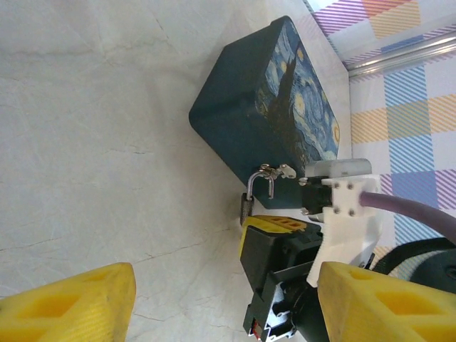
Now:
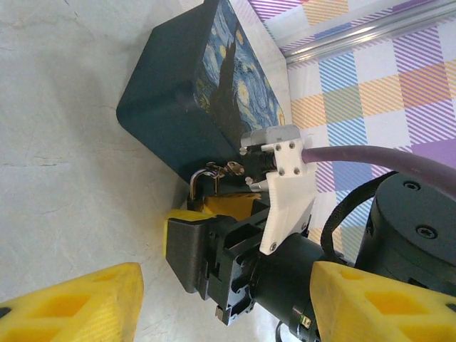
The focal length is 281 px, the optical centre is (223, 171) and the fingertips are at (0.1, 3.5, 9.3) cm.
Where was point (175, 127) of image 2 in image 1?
[237, 129]
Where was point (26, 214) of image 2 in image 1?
[121, 188]
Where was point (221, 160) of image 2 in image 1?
[274, 163]
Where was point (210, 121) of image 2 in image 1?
[267, 126]
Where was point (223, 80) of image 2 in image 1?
[282, 91]
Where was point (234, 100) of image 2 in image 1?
[290, 109]
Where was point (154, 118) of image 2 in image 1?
[220, 121]
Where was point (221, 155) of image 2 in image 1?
[274, 158]
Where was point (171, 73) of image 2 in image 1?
[237, 84]
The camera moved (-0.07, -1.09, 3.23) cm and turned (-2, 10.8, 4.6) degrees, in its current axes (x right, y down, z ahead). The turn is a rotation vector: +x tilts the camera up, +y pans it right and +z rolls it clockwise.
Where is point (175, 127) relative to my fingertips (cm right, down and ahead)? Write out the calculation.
In image 1: (237, 129)
Lens distortion: small
Corrected for the turn = (237, 129) rotated by (2, -10.8, -4.6) degrees = (180, 120)
Disparity in y = 120 − 127 = -7 px, too small to triangulate
Estimated depth ≈ 20.1 cm
Right of the camera = (x − centre x) × depth ÷ focal length = (175 − 223) × 20.1 ÷ 281 = -3.4 cm
Down from the camera = (y − centre y) × depth ÷ focal length = (127 − 171) × 20.1 ÷ 281 = -3.1 cm
Offset = (right, down, depth) − fingertips = (-3.4, -3.1, 20.1) − (0.1, 3.5, 9.3) = (-3.5, -6.6, 10.8) cm
Between the fingers? no
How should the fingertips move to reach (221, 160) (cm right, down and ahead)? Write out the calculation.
In image 1: (274, 163)
Lens distortion: small
Corrected for the turn = (274, 163) rotated by (2, -10.8, -4.6) degrees = (219, 151)
Disparity in y = 151 − 160 = -9 px, too small to triangulate
Estimated depth ≈ 23.1 cm
Right of the camera = (x − centre x) × depth ÷ focal length = (221 − 223) × 23.1 ÷ 281 = -0.2 cm
Down from the camera = (y − centre y) × depth ÷ focal length = (160 − 171) × 23.1 ÷ 281 = -0.9 cm
Offset = (right, down, depth) − fingertips = (-0.2, -0.9, 23.1) − (0.1, 3.5, 9.3) = (-0.3, -4.4, 13.8) cm
Between the fingers? no
